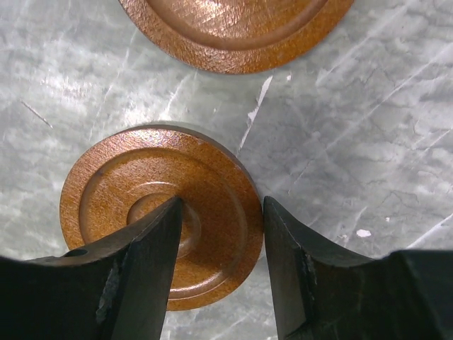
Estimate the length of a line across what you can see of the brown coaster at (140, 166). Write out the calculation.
True span ~ 11.0 cm
Edge pixels: (81, 157), (254, 264)
Apparent span = sqrt((254 - 81)**2 + (264 - 157)**2) = 203 px
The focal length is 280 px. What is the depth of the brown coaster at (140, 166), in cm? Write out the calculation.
Depth = focal length * true span / apparent span = 280 * 11.0 / 203 = 15.2 cm
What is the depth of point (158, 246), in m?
0.104
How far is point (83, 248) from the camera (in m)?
0.080
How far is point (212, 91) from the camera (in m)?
0.136
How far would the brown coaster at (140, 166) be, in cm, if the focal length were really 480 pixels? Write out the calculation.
Depth = focal length * true span / apparent span = 480 * 11.0 / 203 = 26.0 cm
